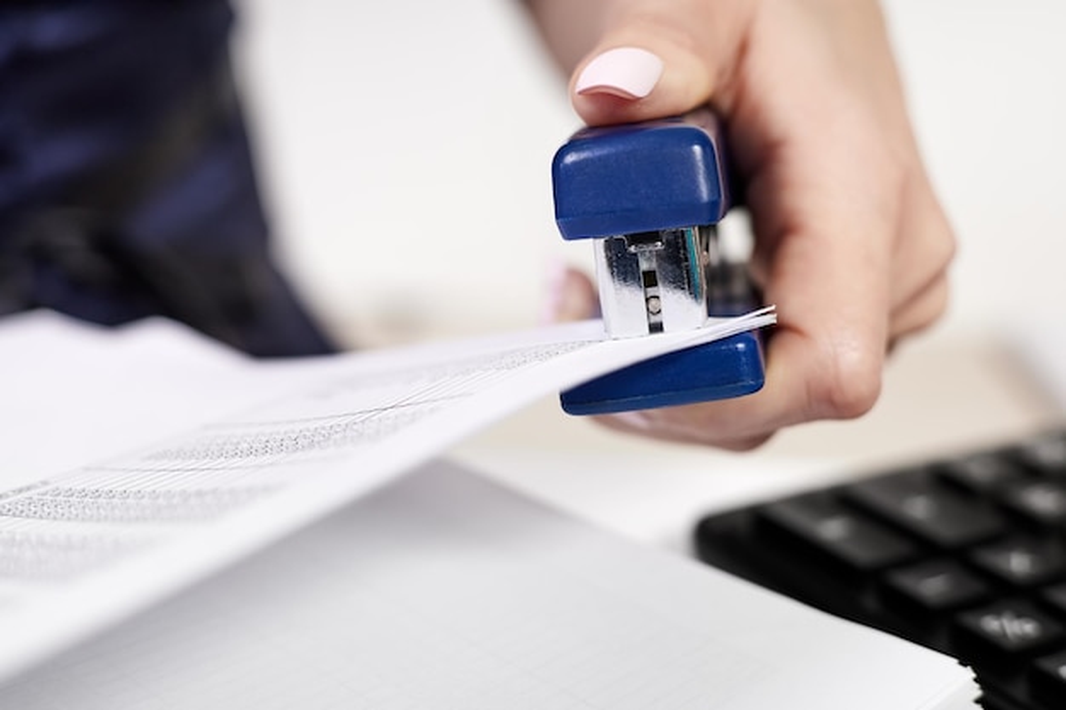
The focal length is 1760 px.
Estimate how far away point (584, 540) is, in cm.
32.3
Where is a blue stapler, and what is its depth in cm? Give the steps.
Position in the image: (658, 259)
Endpoints: (634, 126), (685, 402)
Apparent span = √((685 - 634)² + (402 - 126)²) = 281 px
Real span ≈ 4.6 cm
Depth = focal length × real span / apparent span = 1760 × 4.6 / 281 = 28.8 cm
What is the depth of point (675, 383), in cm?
29.0
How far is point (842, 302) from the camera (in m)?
0.335
